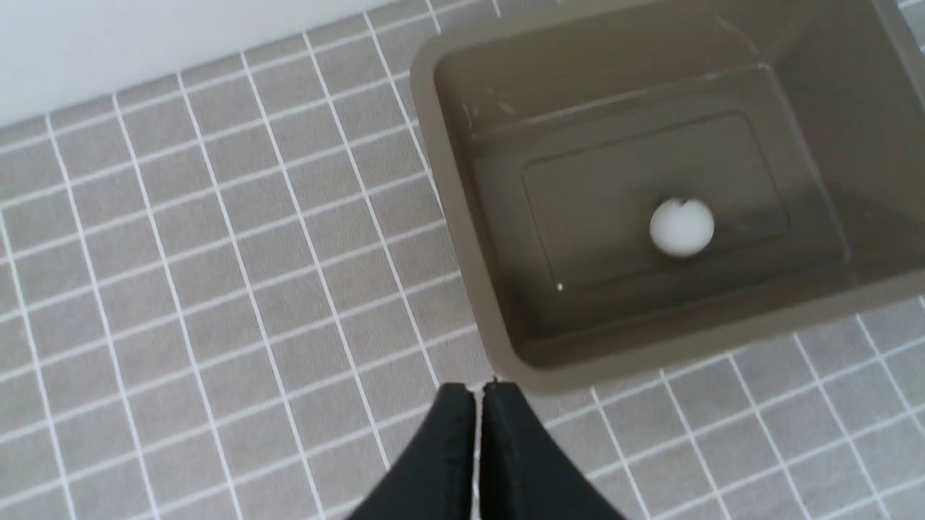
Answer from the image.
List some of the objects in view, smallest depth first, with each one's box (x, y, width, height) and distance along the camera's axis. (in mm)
- white round object: [650, 199, 65, 59]; 415 mm
- brown plastic bin: [411, 0, 514, 391]; 470 mm

